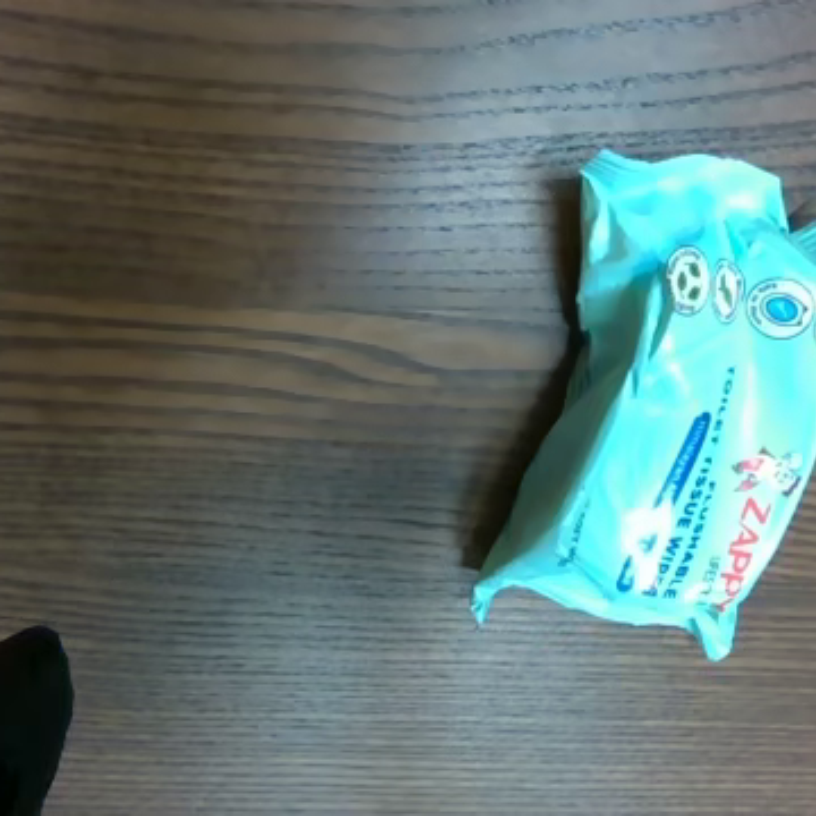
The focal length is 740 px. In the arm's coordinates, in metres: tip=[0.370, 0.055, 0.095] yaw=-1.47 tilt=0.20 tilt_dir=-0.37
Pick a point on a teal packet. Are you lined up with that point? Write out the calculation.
Teal packet: at (728, 302)
Where the gripper would land: (403, 429)
Offset right in the image ≈ 0.068 m
Offset up in the image ≈ 0.038 m
Image right, in the arm's axes = (cos(yaw), sin(yaw)) = (cos(-1.47), sin(-1.47)) = (0.101, -0.995)
Image up, in the arm's axes = (-sin(yaw), cos(yaw)) = (0.995, 0.101)
Move = offset right · image right + offset up · image up = 0.068 · (0.101, -0.995) + 0.038 · (0.995, 0.101) = (0.045, -0.064) m
Goal = tip + move = (0.370, 0.055) + (0.045, -0.064) = (0.415, -0.009) m
Length of the move = √(0.045² + (-0.064)²) = 0.078 m
Lined up (within 0.02 m)? 0.078 ≥ 0.02, so no
